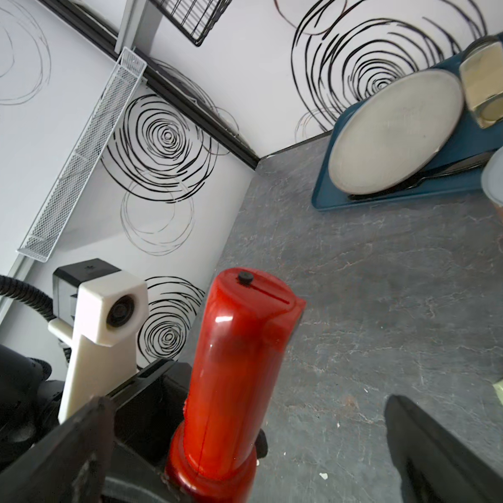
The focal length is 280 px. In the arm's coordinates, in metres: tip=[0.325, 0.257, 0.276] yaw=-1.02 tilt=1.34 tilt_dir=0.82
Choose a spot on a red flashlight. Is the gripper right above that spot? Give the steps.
Red flashlight: at (255, 309)
Going straight down, the gripper lands at: (493, 485)
Error right in the picture ≈ 0.014 m, after correcting for the viewing angle (in raw pixels, the point is left of the landing spot)
Error up in the picture ≈ 0.025 m
Picture right, in the arm's axes = (cos(yaw), sin(yaw)) = (cos(-1.02), sin(-1.02)) = (0.523, -0.852)
Picture up, in the arm's axes = (-sin(yaw), cos(yaw)) = (0.852, 0.523)
Move = error right · picture right + error up · picture up = 0.014 · (0.523, -0.852) + 0.025 · (0.852, 0.523) = (0.029, 0.001) m
Target = tip + move = (0.325, 0.257) + (0.029, 0.001) = (0.354, 0.258) m
Length of the move = √(0.029² + 0.001²) = 0.029 m
Lined up (within 0.02 m)? 0.029 ≥ 0.02, so no
